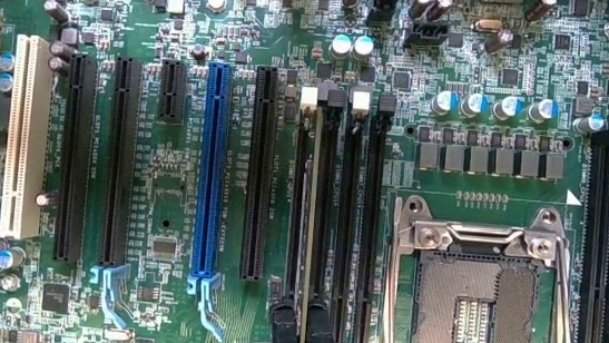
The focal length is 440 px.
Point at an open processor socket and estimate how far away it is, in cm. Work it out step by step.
Location: (475, 312)
Opposite edges: (384, 293), (568, 306)
Size in the image = sqrt((568 - 384)^2 + (306 - 293)^2) = 184 px
Real size ≈ 7.7 cm
Distance from the camera = focal length * real size / size in the image = 440 * 7.7 / 184 = 18.4 cm
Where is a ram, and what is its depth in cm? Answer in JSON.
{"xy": [306, 207], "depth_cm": 18.8}
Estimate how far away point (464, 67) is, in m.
0.189
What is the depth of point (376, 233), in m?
0.186
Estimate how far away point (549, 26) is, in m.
0.187
